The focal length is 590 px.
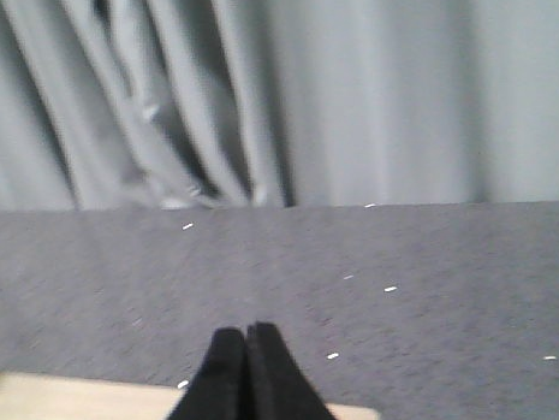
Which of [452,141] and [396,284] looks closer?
[396,284]

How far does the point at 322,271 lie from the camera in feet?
1.881

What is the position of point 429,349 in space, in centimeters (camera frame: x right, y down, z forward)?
(11.5, 10.7, 45.8)

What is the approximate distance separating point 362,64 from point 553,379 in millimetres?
350

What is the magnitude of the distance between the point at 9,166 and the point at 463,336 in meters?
0.611

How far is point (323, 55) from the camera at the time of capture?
63.5 cm

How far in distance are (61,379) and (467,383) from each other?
0.995 feet

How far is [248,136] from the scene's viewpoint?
2.186 ft

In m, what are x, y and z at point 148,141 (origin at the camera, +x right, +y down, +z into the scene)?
(-0.156, -0.081, 0.693)

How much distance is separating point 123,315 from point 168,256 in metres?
0.102

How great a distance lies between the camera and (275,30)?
0.639m

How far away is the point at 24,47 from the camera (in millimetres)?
715

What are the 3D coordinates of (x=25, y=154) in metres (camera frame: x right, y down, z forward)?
(-0.331, -0.072, 0.758)

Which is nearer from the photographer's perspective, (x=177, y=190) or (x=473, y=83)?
(x=473, y=83)

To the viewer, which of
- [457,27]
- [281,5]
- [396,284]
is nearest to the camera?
[396,284]

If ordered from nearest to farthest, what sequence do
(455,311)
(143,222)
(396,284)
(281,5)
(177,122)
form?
(455,311), (396,284), (281,5), (177,122), (143,222)

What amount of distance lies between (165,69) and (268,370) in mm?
597

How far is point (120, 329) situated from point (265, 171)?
25.1 cm

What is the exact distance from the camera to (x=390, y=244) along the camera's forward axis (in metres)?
0.598

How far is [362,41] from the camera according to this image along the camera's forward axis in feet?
1.975

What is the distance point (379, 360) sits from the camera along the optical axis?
0.455 metres

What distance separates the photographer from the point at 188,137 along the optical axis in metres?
0.692

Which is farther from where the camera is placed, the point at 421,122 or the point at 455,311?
the point at 421,122
